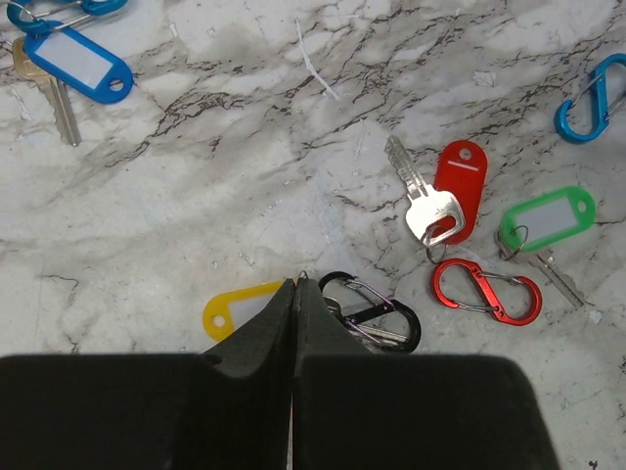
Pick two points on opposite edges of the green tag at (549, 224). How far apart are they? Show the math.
Physical size ≈ 2.2 cm
Edges: (538, 196), (556, 241)
Size in the image = √((556 − 538)² + (241 − 196)²) = 48 px
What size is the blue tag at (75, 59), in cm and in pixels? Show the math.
Physical size ≈ 4.6 cm
Edges: (37, 36), (128, 93)
Size in the image = √((128 − 37)² + (93 − 36)²) = 107 px
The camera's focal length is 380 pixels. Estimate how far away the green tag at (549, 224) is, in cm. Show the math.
Depth = focal length × physical size / size in the image = 380 × 2.2 / 48 = 17.4 cm
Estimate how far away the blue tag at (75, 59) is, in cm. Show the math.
Depth = focal length × physical size / size in the image = 380 × 4.6 / 107 = 16.3 cm
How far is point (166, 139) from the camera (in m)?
0.17
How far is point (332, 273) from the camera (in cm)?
16.6
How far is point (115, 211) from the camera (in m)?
0.17
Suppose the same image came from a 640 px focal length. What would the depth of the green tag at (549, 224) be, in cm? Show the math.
Depth = focal length × physical size / size in the image = 640 × 2.2 / 48 = 29.3 cm
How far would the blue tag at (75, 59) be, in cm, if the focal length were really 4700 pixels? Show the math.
Depth = focal length × physical size / size in the image = 4700 × 4.6 / 107 = 202.1 cm
